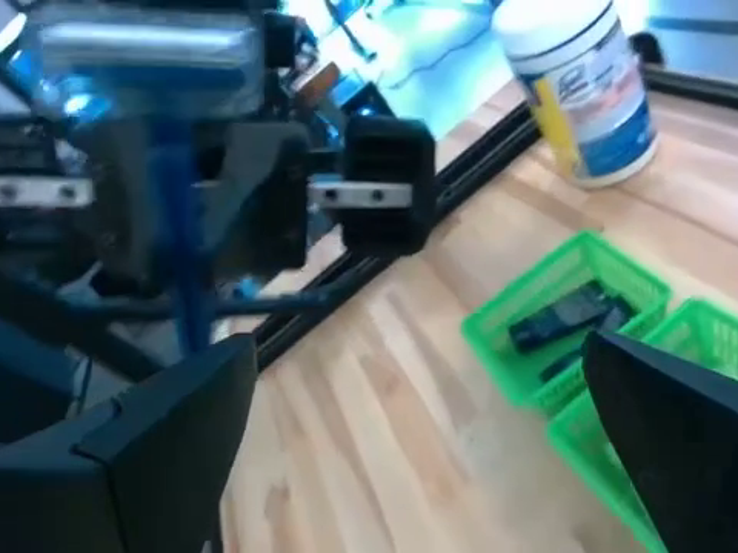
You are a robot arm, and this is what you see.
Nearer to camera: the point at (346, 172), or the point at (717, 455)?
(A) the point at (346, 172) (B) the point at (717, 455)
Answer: B
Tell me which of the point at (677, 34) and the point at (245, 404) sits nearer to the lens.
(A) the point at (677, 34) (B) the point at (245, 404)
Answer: B
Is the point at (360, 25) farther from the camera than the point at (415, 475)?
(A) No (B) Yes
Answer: B
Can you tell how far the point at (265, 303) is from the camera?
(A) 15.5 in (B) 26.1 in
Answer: B
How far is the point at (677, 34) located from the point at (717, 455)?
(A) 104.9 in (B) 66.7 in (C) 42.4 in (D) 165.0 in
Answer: A
